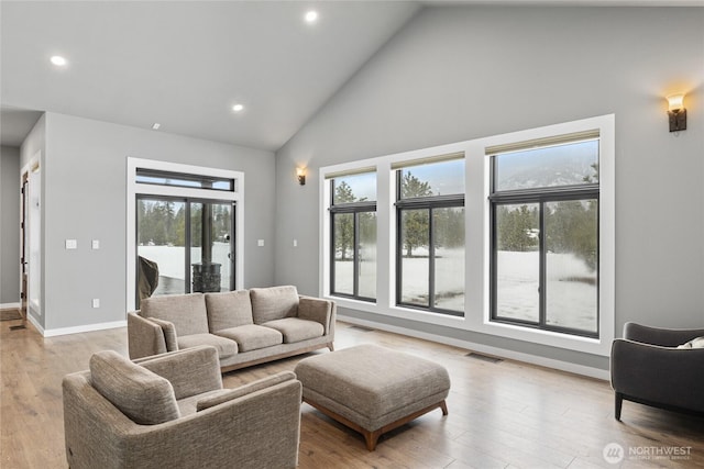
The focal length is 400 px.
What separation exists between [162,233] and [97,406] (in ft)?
16.7

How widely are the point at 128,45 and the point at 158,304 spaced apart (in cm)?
305

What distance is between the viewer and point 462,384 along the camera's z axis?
11.9 feet

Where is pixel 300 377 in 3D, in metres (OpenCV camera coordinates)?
(-0.39, 1.09, 3.04)

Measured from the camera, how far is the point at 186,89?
557cm

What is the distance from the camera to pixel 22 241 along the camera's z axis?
7.29 meters

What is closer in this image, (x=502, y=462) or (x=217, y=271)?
(x=502, y=462)

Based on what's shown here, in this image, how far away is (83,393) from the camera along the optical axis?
1.84 metres

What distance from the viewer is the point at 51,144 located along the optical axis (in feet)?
17.5

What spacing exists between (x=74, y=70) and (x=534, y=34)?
530cm

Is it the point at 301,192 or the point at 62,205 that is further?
the point at 301,192

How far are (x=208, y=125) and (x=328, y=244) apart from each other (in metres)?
2.76

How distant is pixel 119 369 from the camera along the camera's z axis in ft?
6.03

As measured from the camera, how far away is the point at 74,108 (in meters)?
5.37

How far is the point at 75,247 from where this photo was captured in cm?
550

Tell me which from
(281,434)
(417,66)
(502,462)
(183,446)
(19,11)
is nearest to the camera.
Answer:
(183,446)

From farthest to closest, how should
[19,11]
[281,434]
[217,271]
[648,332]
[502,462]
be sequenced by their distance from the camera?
[217,271]
[19,11]
[648,332]
[502,462]
[281,434]

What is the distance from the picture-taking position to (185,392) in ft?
8.02

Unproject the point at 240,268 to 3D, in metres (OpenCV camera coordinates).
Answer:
(-2.04, 0.62, 7.29)

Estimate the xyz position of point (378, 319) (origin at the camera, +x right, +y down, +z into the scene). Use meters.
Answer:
(0.40, 1.25, 5.87)

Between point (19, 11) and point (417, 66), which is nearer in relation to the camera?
point (19, 11)

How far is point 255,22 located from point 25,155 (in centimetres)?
495

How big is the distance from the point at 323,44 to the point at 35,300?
222 inches
